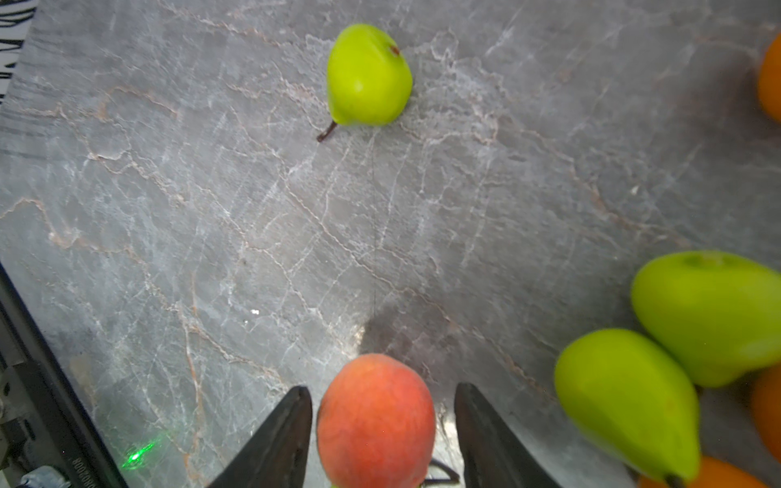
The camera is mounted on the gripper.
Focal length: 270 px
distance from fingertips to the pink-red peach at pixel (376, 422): 1.5 cm
